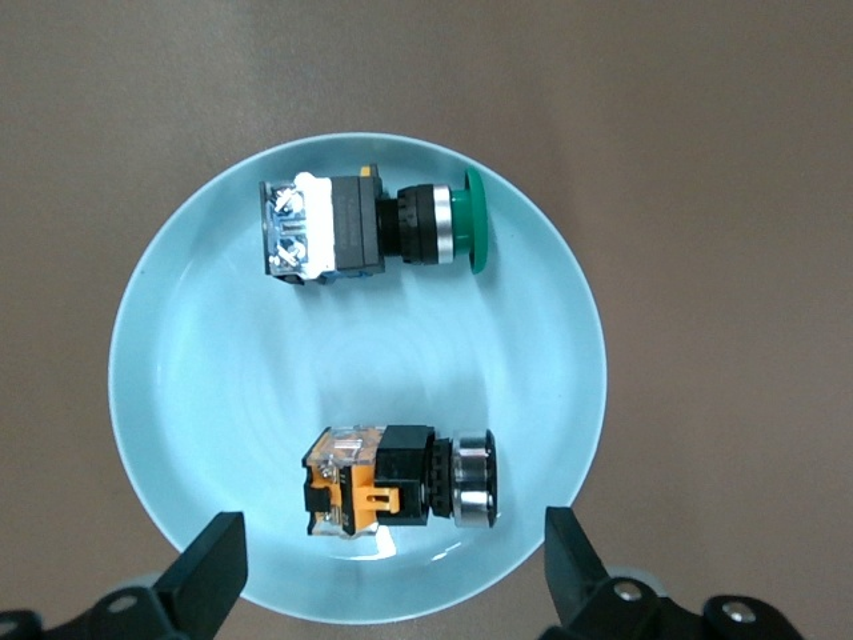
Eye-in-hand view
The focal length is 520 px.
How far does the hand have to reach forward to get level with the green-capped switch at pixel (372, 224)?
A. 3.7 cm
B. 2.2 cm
B.
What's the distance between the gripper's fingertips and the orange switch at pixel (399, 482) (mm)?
14 mm
